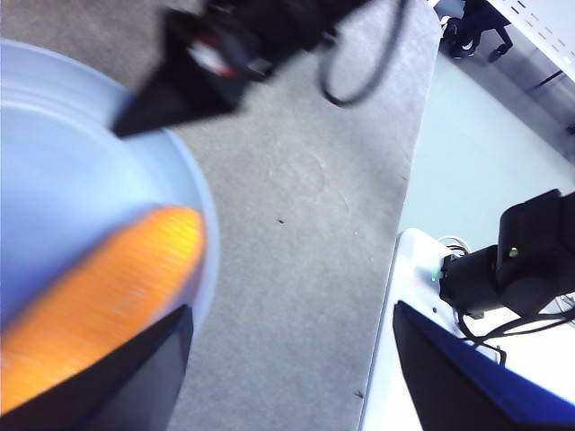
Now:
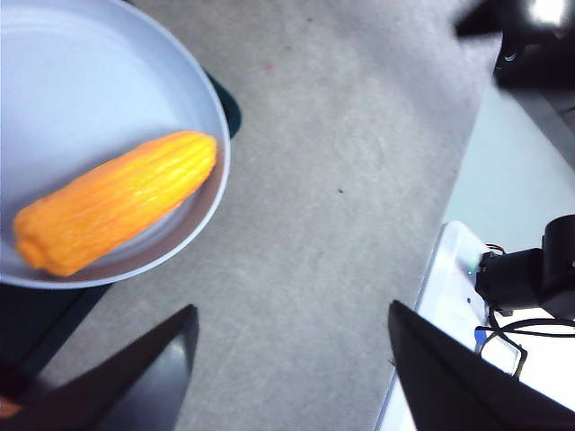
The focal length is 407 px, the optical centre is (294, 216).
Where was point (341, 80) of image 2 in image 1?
[269, 105]
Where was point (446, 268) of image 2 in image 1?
[406, 280]
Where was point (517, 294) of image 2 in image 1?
[481, 295]
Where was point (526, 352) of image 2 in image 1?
[504, 353]
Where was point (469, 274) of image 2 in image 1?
[432, 281]
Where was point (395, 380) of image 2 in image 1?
[365, 413]
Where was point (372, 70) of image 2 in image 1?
[302, 89]
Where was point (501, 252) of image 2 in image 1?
[463, 252]
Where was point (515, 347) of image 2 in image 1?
[492, 349]
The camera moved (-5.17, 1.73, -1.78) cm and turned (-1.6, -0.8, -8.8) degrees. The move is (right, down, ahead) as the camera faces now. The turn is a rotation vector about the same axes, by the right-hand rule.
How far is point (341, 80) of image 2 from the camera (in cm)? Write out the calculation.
Match in image 1: (269, 105)
Lens distortion: small
Without the rotation = (269, 105) rotated by (1.6, 0.8, 8.8) degrees = (293, 91)
Shift in x = 293 - 341 = -48 px
Pixels from centre = 293 - 294 = -1 px
Depth = (focal length * move right - pixels from centre * move ahead) / shift = (407 * (-5.17) - (-1) * (-1.78)) / (-48) = (-2104.19 - 1.78) / (-48) = -2105.97 / (-48) = 43.9 cm
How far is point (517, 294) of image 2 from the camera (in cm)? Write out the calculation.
Match in image 1: (481, 295)
Lens distortion: small
Without the rotation = (481, 295) rotated by (1.6, 0.8, 8.8) degrees = (473, 312)
Shift in x = 473 - 517 = -44 px
Pixels from centre = 473 - 294 = 179 px
Depth = (focal length * move right - pixels from centre * move ahead) / shift = (407 * (-5.17) - 179 * (-1.78)) / (-44) = (-2104.19 - (-318.62)) / (-44) = -1785.57 / (-44) = 40.6 cm
